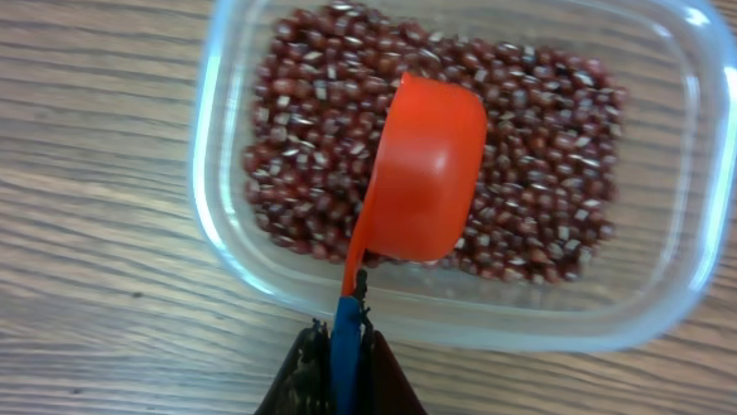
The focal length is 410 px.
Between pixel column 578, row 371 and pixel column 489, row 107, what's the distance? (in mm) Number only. 135
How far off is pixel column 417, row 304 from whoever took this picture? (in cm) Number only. 19.2
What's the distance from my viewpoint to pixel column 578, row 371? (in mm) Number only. 200
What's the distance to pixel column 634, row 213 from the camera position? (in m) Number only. 0.200
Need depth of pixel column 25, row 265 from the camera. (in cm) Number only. 17.6
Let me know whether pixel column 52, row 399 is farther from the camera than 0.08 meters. yes
